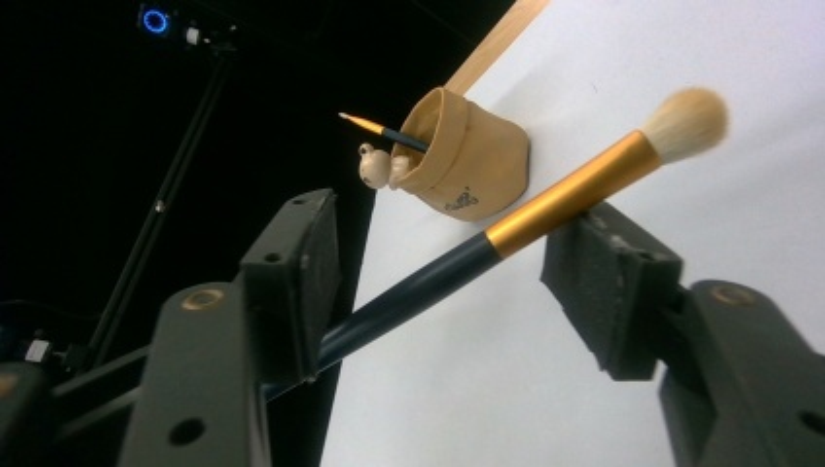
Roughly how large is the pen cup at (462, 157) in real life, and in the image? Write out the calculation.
Real size: about 7.7 cm
Endpoints: (436, 209), (487, 111)
Size in the image = sqrt((487 - 436)^2 + (209 - 111)^2) = 110 px
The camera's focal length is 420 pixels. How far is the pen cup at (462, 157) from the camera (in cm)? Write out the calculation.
Distance from the camera = focal length * real size / size in the image = 420 * 7.7 / 110 = 29.4 cm
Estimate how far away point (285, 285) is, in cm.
7.2
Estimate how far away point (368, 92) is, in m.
1.393
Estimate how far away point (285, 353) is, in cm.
7.7
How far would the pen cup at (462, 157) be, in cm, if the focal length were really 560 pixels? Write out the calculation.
Distance from the camera = focal length * real size / size in the image = 560 * 7.7 / 110 = 39.2 cm
